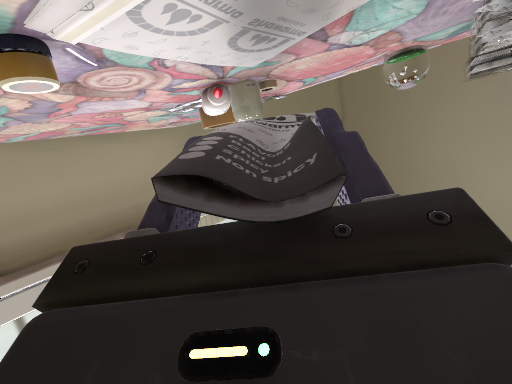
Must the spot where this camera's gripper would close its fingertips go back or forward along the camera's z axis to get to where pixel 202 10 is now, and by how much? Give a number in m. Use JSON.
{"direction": "forward", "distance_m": 0.023}

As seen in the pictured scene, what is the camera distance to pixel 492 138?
1369mm

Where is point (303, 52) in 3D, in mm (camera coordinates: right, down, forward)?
(60, -175, 317)

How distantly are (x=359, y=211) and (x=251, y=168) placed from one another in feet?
0.151

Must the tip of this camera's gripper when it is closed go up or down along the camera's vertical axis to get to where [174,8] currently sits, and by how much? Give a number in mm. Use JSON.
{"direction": "up", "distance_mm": 87}

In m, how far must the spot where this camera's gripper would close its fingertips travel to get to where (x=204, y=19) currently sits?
0.108

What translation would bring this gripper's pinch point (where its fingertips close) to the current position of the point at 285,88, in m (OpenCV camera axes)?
(0.060, -0.189, 0.389)

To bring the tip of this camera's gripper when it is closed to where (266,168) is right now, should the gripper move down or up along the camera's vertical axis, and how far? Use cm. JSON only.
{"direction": "down", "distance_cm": 2.2}

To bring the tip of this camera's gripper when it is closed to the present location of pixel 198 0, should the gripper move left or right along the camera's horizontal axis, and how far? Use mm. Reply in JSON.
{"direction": "left", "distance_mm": 39}

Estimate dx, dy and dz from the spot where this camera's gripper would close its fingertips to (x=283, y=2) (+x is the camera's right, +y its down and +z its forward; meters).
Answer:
(0.017, -0.105, 0.034)

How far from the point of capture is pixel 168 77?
30.8cm

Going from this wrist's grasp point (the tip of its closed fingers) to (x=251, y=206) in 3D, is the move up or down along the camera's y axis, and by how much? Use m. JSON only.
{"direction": "down", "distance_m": 0.036}

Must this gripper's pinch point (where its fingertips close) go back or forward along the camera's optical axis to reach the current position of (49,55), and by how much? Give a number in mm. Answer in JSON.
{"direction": "forward", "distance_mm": 29}

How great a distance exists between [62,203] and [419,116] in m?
1.826

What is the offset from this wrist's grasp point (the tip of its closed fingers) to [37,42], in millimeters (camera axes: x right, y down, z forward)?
(-149, -68, 20)

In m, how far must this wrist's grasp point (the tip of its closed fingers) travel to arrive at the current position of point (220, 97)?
0.253

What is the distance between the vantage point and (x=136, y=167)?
0.792 meters

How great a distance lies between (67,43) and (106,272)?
200mm

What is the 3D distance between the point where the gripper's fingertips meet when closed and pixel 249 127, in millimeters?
33

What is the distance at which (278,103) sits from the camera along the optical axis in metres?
1.317
